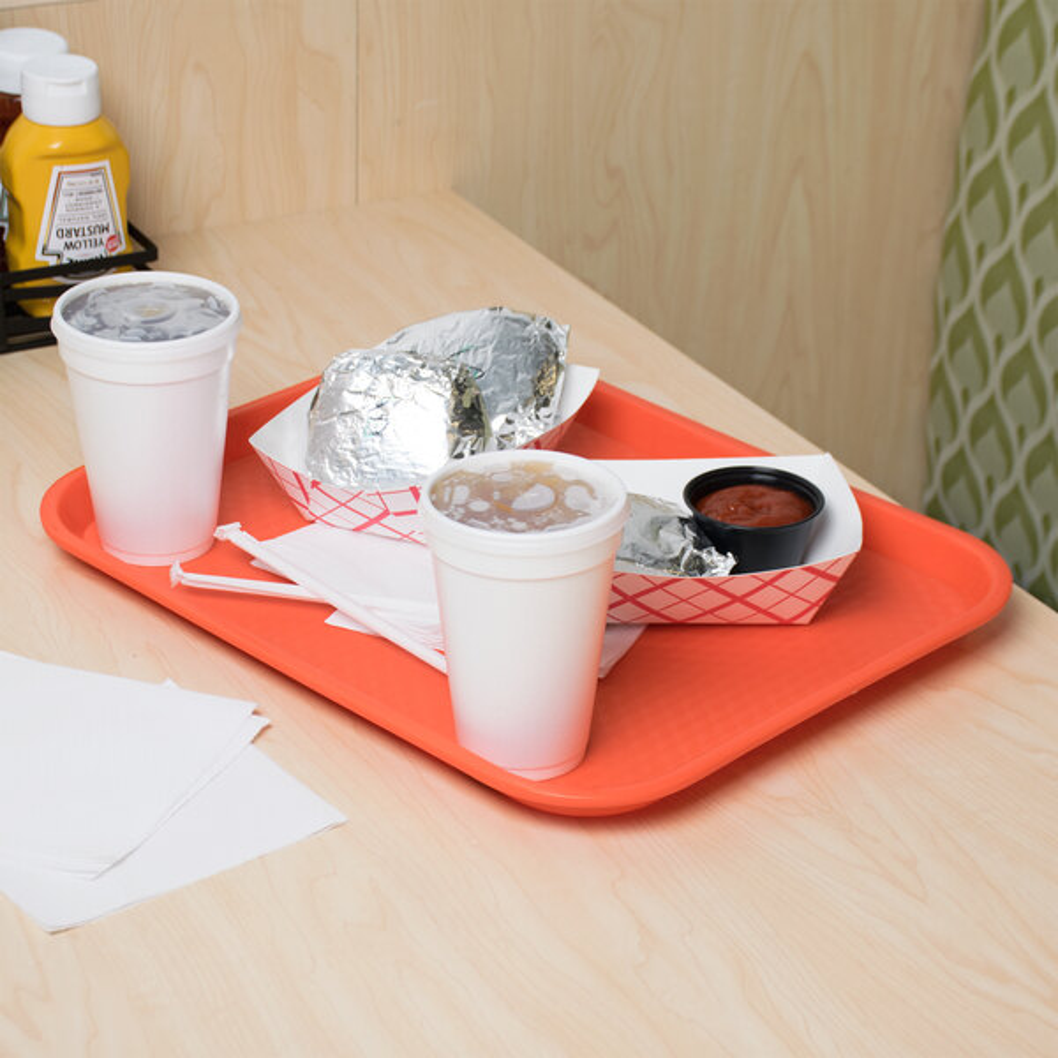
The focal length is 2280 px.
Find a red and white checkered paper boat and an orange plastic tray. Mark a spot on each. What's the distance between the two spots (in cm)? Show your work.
Red and white checkered paper boat: pixel (371, 501), depth ~ 113.3 cm
Orange plastic tray: pixel (655, 683), depth ~ 106.7 cm
Difference in the image plane ~ 16.2 cm
Depth difference = 113.3 - 106.7 = 6.6 cm
Straight-line distance = sqrt(difference in the image plane**2 + depth difference**2) = sqrt(16.2**2 + 6.6**2) = 17.5 cm
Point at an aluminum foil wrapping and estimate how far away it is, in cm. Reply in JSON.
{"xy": [501, 364], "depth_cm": 122.3}
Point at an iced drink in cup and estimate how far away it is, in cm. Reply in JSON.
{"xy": [522, 598], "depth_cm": 94.4}
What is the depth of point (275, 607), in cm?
110.5
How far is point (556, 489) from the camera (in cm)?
98.0
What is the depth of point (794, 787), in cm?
101.6
